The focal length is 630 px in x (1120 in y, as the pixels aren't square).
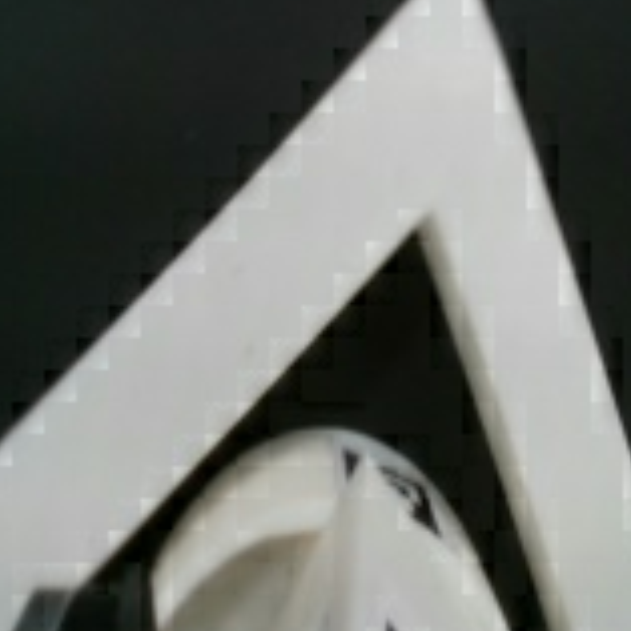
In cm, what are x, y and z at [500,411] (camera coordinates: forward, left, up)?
(12.2, -3.6, -1.1)

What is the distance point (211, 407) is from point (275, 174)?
0.027 metres

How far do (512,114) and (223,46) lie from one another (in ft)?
0.214

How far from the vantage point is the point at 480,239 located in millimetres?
119

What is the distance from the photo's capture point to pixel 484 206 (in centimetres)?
11.9

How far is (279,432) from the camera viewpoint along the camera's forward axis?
14.9cm

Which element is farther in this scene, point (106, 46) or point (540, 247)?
point (106, 46)

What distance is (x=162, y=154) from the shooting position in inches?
5.74

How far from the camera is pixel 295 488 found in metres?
0.113

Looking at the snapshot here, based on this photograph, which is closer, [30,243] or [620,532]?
[620,532]

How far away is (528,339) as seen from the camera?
0.121 m

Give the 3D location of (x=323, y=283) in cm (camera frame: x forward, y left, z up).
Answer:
(11.8, -0.2, 0.3)

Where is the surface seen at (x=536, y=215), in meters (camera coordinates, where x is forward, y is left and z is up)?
(0.119, -0.043, 0.011)

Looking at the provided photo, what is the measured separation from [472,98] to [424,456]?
55 millimetres

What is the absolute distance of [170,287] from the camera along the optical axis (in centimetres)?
11.7

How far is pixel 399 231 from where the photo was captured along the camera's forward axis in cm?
11.8

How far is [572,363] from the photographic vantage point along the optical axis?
0.122 m

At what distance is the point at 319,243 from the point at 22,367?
73 millimetres

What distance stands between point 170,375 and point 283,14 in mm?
56

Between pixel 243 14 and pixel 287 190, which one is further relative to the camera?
pixel 243 14

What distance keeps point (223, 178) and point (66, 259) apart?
3.5cm
